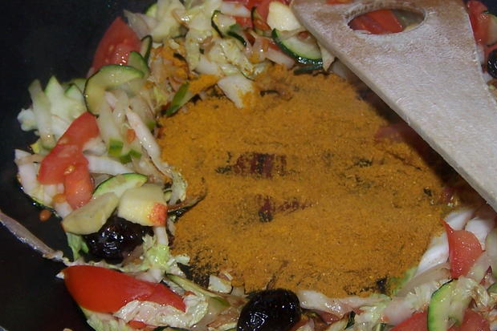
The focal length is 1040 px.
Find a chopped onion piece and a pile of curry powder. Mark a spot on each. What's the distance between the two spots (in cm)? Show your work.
Chopped onion piece: at (26, 236), depth ≈ 35.4 cm
Pile of curry powder: at (304, 186), depth ≈ 36.7 cm
Offset in the image plane ≈ 9.6 cm
Depth offset = 36.7 − 35.4 = 1.3 cm
Straight-line distance = √(offset in the image plane² + depth offset²) = √(9.6² + 1.3²) = 9.7 cm
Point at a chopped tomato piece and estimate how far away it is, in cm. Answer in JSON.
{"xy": [113, 288], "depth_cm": 34.0}
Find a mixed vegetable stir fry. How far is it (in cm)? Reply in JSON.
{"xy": [153, 196], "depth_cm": 36.2}
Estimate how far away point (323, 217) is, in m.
0.356
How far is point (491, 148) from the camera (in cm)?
31.4
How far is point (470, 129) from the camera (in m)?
0.322
